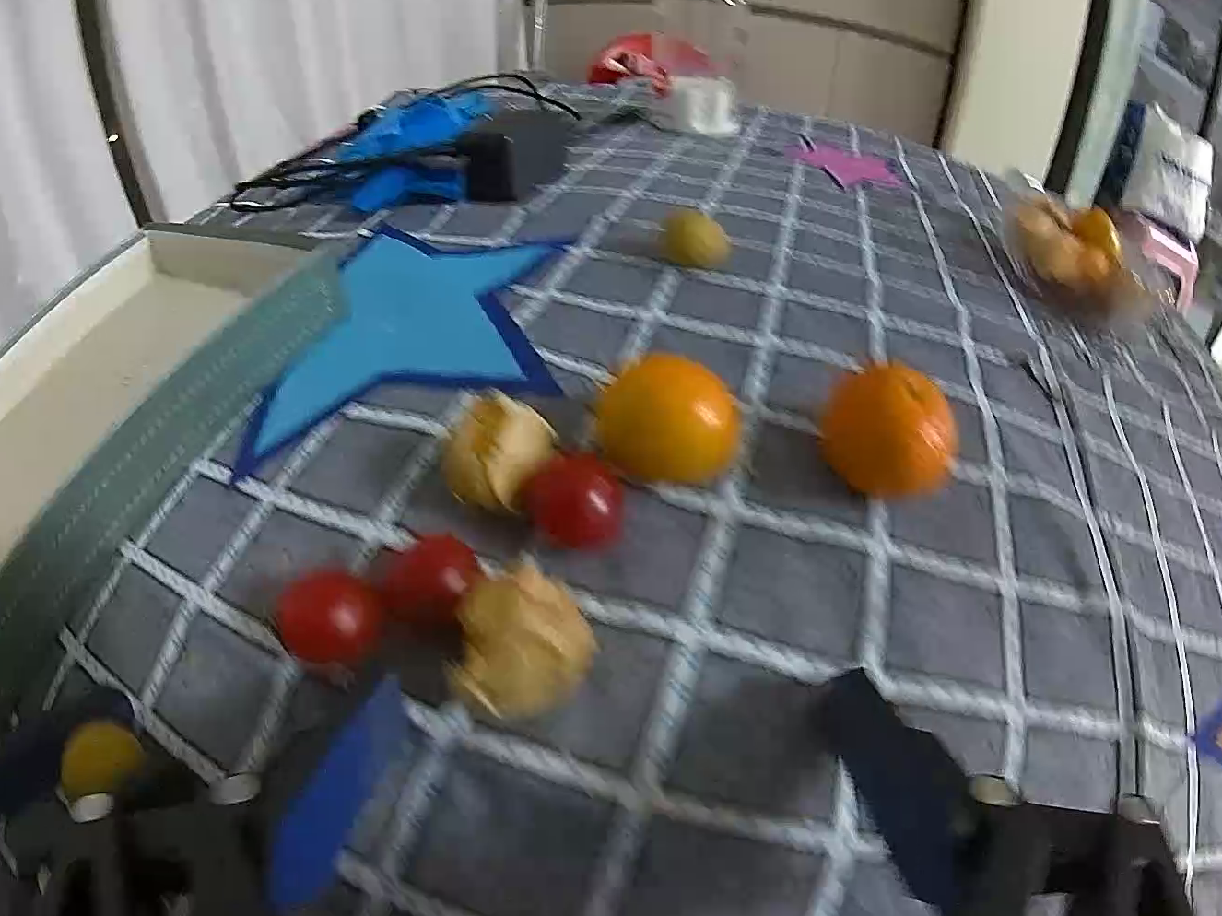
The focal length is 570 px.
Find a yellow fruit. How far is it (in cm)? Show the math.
Pixel: (665, 419)
Endpoints: (595, 412), (739, 424)
Span in pixels = sqrt((739 - 595)**2 + (424 - 412)**2) = 144 px
Physical span ~ 3.5 cm
Distance from the camera = focal length * physical span / span in pixels = 570 * 3.5 / 144 = 13.9 cm
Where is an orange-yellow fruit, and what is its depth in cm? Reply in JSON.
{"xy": [891, 440], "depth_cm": 13.0}
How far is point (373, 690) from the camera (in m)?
0.094
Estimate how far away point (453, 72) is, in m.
1.047
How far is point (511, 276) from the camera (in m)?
0.214
